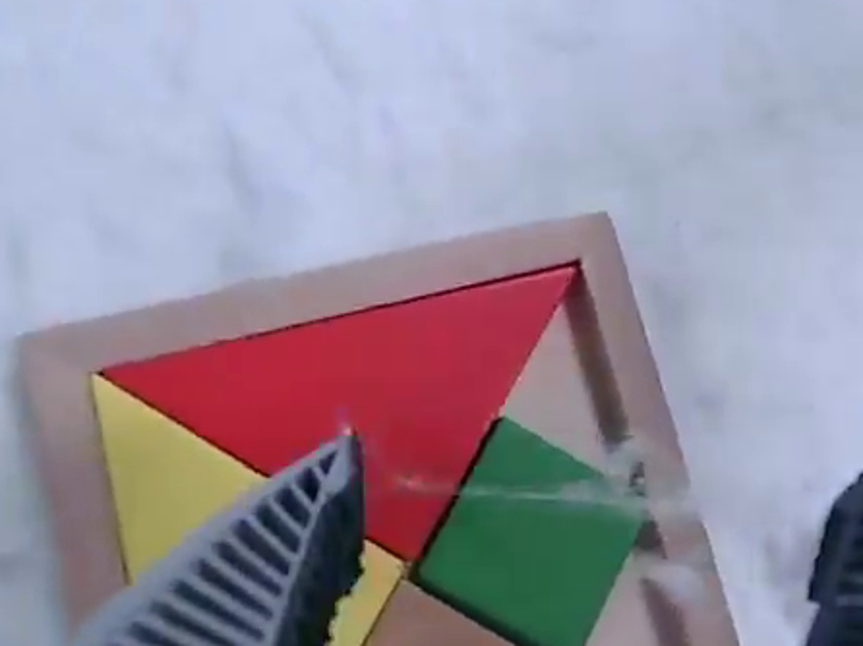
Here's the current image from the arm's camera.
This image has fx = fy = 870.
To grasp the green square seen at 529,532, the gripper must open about 1.3 inches.
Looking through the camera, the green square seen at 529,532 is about 6.3 inches away.
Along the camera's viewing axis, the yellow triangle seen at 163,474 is 6.0 inches out.
